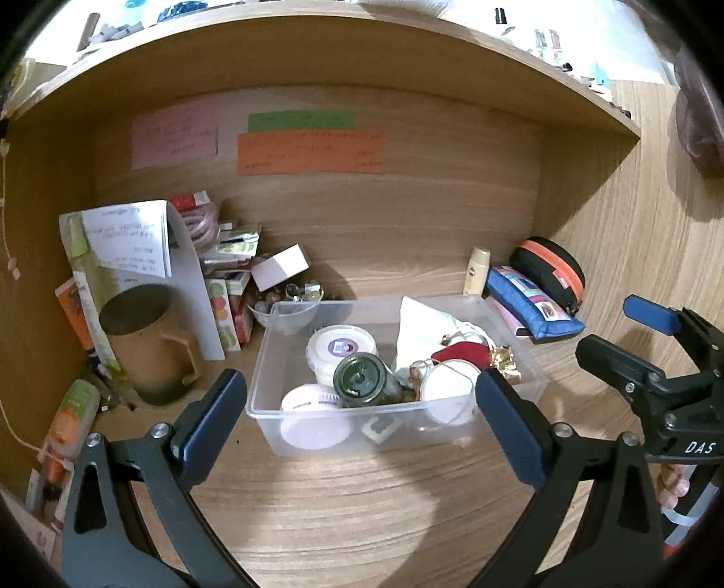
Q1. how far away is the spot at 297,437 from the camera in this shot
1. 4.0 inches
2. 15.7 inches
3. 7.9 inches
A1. 3

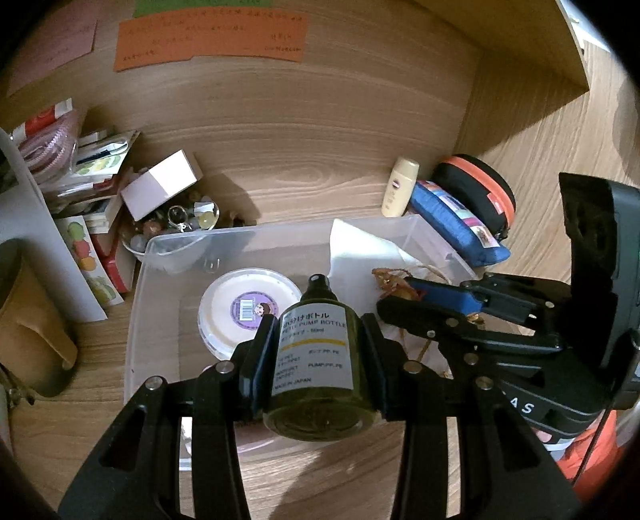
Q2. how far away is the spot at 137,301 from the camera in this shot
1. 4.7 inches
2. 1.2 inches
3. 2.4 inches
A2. 1

